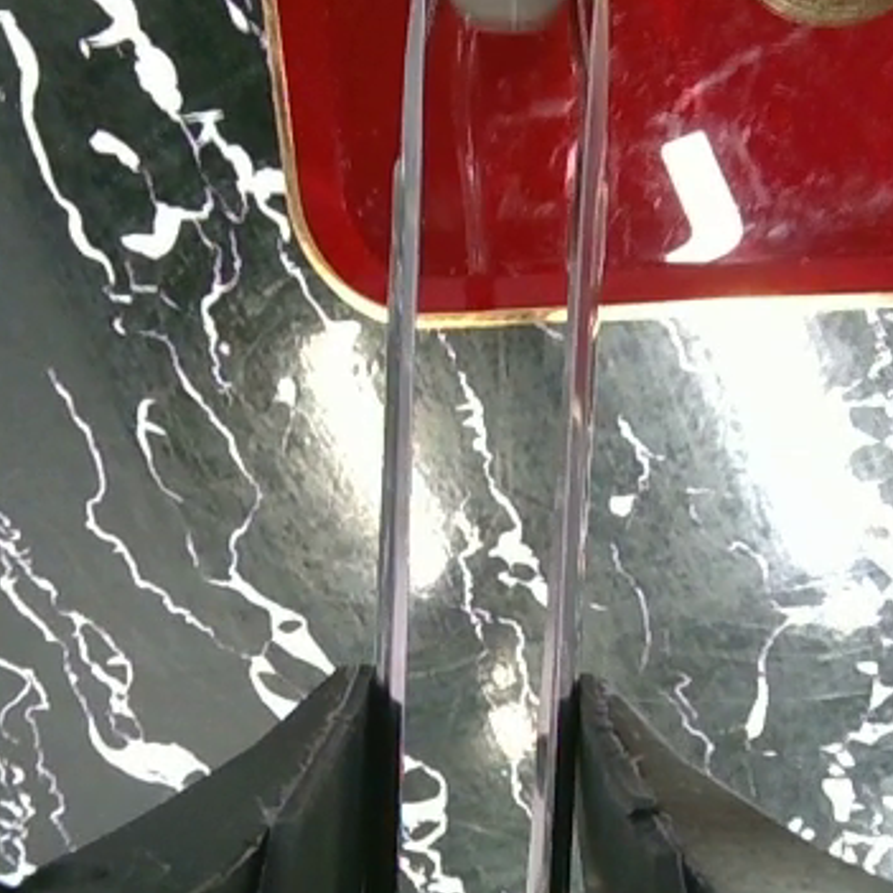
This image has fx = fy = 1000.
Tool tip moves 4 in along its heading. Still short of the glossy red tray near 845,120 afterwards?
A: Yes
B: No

A

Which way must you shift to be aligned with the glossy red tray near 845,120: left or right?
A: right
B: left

A

